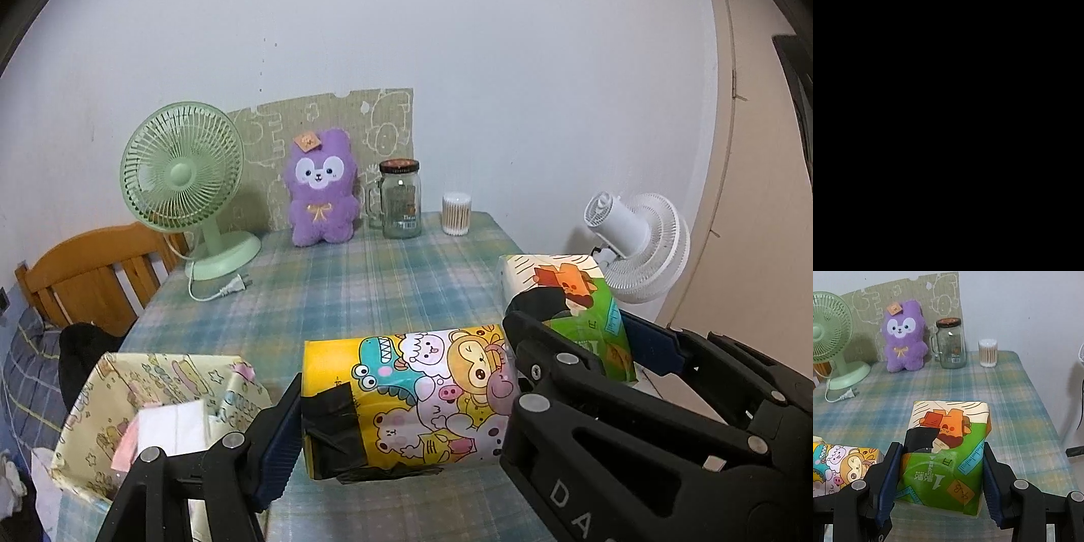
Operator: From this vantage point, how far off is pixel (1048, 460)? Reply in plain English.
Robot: The camera is separated from pixel (1048, 460) by 28.7 cm.
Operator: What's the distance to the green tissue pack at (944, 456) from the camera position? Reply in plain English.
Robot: The z-distance from the camera to the green tissue pack at (944, 456) is 10.4 cm.
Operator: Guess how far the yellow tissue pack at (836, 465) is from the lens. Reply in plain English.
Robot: Relative to the camera, the yellow tissue pack at (836, 465) sits at a depth of 10.5 cm.
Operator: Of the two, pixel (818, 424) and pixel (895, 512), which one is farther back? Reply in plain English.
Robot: Looking at pixel (818, 424) and pixel (895, 512), the one further back is pixel (818, 424).
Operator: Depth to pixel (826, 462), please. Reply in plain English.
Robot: As far as I can tell, pixel (826, 462) is 10.6 cm from the camera.
